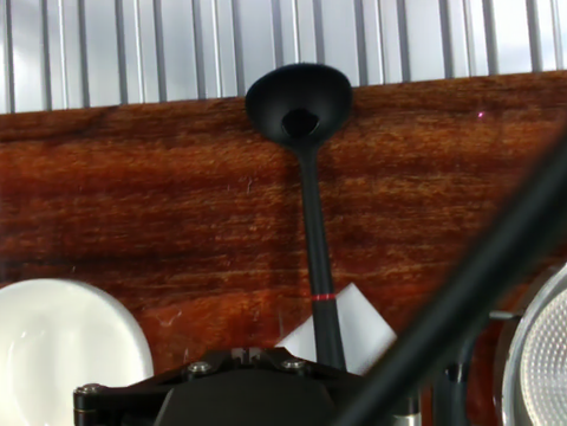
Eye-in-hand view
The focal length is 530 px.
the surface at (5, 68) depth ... 54.5 centimetres
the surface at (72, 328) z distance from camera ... 51.8 centimetres
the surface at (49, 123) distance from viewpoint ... 54.0 centimetres
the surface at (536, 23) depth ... 52.6 centimetres
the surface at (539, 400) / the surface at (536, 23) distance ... 35.0 centimetres
